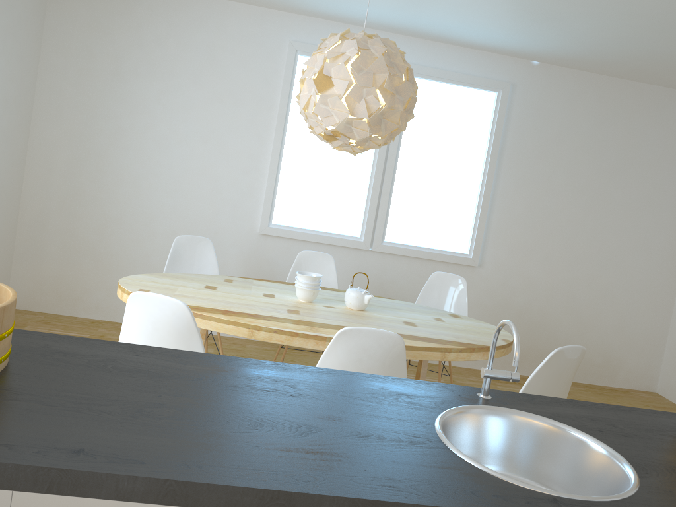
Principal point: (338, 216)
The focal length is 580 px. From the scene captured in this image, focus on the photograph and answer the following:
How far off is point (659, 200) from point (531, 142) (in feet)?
4.27

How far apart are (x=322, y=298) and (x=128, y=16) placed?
2814 mm

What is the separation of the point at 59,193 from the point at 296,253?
1943 mm

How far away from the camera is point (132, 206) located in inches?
185

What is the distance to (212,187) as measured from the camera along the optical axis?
15.6ft

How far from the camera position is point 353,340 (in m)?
2.21

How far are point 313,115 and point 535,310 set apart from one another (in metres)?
3.18

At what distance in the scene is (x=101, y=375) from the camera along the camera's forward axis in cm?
121

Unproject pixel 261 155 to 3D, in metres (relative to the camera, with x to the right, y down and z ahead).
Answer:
(-0.63, -0.50, 4.78)

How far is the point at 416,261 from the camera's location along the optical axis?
16.4 feet

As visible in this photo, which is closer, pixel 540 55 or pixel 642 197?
pixel 540 55

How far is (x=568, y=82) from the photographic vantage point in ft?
16.5

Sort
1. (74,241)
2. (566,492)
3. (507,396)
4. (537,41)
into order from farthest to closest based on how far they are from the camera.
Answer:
(74,241) → (537,41) → (507,396) → (566,492)

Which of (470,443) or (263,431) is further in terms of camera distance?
(470,443)

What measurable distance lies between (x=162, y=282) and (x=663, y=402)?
14.4ft

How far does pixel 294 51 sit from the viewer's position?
470 cm

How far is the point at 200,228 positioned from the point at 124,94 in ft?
4.00

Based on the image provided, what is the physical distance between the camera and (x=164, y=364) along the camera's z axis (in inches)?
52.5

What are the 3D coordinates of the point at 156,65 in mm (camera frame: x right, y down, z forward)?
(-1444, -1203, 4638)

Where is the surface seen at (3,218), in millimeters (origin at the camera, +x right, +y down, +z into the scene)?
(-2493, 12, 4357)

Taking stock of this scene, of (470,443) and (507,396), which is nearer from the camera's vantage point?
(470,443)

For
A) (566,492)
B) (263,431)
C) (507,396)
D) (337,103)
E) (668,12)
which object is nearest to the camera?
(263,431)

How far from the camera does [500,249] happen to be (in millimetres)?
5063
